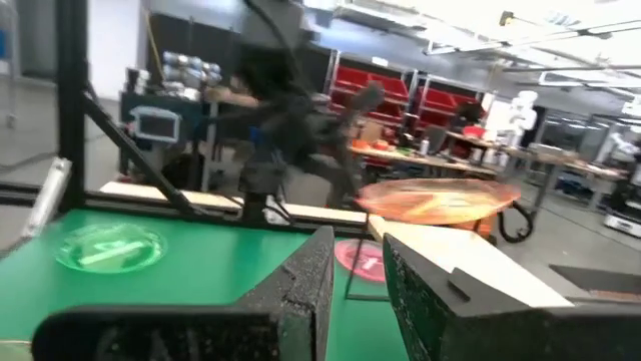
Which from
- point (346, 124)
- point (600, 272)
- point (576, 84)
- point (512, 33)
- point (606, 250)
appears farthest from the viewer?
point (576, 84)

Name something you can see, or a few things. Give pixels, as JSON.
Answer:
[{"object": "held plate", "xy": [436, 196]}]

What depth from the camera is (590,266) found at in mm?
3152

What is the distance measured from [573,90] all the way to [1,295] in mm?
6170

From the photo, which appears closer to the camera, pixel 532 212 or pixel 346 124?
pixel 346 124

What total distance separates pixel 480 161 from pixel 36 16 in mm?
5610

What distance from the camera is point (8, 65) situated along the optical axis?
3595 millimetres

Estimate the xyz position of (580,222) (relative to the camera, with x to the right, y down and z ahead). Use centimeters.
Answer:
(376.0, 59.0, 466.8)

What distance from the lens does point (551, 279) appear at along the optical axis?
8.926 ft

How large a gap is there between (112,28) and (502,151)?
15.122 feet

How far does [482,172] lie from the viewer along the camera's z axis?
3.208 meters

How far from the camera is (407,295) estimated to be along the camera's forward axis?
0.081m

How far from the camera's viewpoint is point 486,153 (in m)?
3.755

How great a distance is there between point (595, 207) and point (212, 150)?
18.980 ft

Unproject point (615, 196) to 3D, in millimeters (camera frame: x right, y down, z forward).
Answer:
(4321, 214, 4726)

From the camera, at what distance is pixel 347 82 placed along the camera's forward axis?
13.214 ft

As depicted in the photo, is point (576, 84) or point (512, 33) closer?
point (512, 33)

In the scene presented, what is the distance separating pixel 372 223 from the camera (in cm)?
49.6
